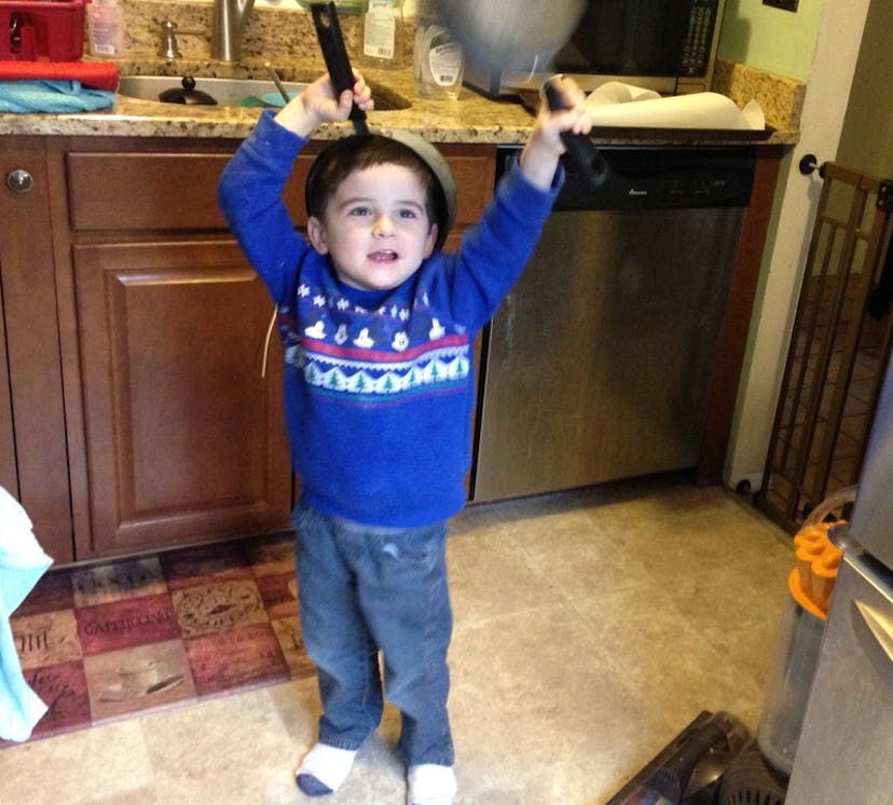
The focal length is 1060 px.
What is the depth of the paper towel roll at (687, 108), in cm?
200.6
